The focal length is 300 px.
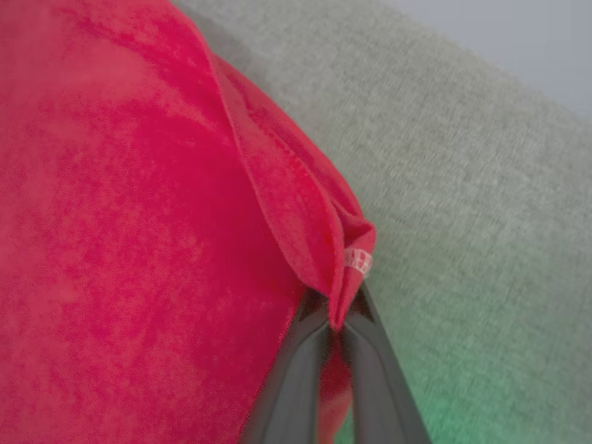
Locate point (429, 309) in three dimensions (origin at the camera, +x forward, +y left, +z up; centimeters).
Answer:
(10.6, -4.8, -3.2)

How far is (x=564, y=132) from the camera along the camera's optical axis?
0.407 ft

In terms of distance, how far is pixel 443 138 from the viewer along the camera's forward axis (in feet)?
0.392

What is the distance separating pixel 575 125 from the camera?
0.412ft

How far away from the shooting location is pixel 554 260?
0.361 feet

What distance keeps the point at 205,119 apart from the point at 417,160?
0.081m

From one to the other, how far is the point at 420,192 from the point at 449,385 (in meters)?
0.072

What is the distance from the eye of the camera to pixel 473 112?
4.85 inches

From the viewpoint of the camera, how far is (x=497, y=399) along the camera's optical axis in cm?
10.2

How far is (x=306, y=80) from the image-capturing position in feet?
0.408

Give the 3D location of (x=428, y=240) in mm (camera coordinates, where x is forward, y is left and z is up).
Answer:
(110, -50, -7)

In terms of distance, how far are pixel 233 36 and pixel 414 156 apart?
90mm

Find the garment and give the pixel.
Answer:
[124, 215]

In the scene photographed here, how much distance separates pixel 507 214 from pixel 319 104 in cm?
8.8

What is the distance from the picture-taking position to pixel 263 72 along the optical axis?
0.124 metres
